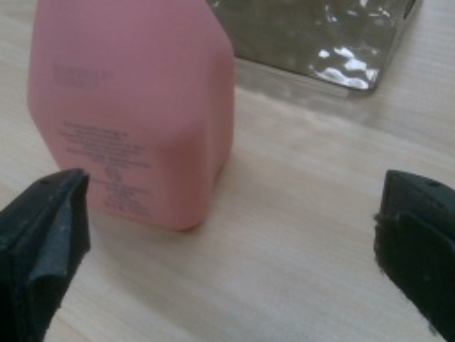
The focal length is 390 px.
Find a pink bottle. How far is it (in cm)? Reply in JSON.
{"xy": [130, 96], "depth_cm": 12.0}
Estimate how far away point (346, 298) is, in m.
0.151
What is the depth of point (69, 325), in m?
0.155
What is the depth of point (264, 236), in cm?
17.3
